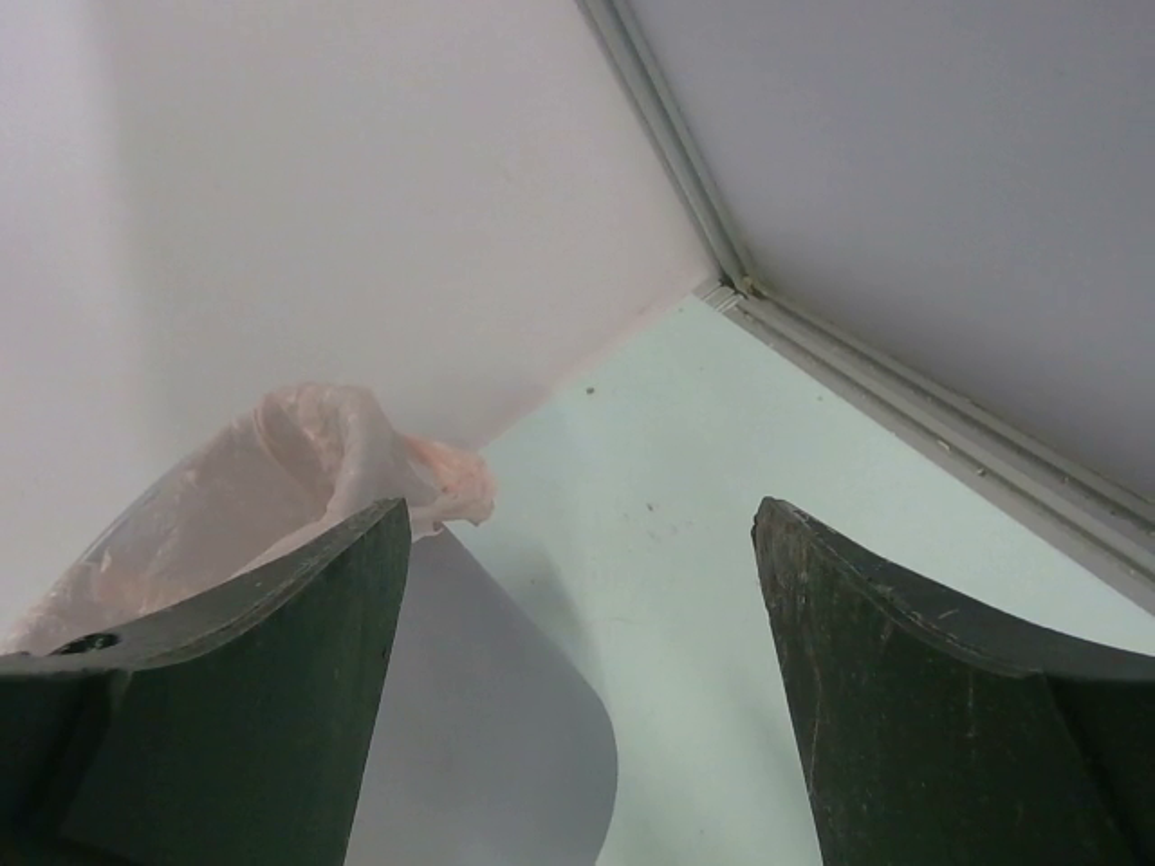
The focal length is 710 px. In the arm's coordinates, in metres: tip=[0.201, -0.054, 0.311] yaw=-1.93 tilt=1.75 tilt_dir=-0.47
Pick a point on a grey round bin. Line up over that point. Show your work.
Grey round bin: at (491, 771)
Where the gripper would land: below the picture
Offset right in the picture ≈ -0.160 m
Offset up in the picture ≈ 0.059 m
Picture right, in the arm's axes = (cos(yaw), sin(yaw)) = (cos(-1.93), sin(-1.93)) = (-0.352, -0.936)
Picture up, in the arm's axes = (-sin(yaw), cos(yaw)) = (0.936, -0.352)
Move = offset right × picture right + offset up × picture up = -0.160 × (-0.352, -0.936) + 0.059 × (0.936, -0.352) = (0.112, 0.129) m
New position = tip + move = (0.201, -0.054) + (0.112, 0.129) = (0.313, 0.075) m
Distance to move = √(0.112² + 0.129²) = 0.171 m
Lined up to begin with (within 0.02 m)? 0.171 ≥ 0.02, so no
